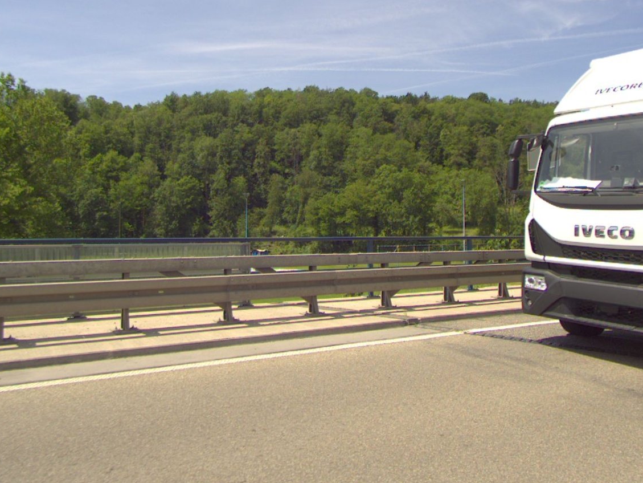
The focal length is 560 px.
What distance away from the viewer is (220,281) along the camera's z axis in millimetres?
6884

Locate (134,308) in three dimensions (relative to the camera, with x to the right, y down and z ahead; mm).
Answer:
(-2607, 883, 7604)

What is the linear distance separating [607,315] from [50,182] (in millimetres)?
21471

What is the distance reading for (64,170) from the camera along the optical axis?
23.8 m

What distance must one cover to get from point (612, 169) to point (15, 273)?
315 inches

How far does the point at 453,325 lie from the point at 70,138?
883 inches

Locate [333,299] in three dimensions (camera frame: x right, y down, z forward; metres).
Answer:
(0.16, 0.87, 8.98)

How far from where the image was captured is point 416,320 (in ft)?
25.9

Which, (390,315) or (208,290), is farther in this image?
(390,315)

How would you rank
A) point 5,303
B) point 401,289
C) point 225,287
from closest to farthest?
1. point 5,303
2. point 225,287
3. point 401,289

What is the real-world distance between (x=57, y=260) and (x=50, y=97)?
2050 centimetres

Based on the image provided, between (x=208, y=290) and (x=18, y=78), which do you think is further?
(x=18, y=78)

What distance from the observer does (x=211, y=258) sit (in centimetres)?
699

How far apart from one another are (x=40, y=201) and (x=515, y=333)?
64.2ft

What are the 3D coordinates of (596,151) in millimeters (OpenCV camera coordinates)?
(3640, -1162, 7812)

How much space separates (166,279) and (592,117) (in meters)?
5.74

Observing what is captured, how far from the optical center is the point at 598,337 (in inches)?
284

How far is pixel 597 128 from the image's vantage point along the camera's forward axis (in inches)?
293

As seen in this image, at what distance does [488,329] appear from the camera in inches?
296

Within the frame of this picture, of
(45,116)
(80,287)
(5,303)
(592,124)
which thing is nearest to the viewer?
(5,303)

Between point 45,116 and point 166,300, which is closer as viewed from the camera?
point 166,300

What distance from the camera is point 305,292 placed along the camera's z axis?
25.9 ft

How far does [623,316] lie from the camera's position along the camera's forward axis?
8066mm
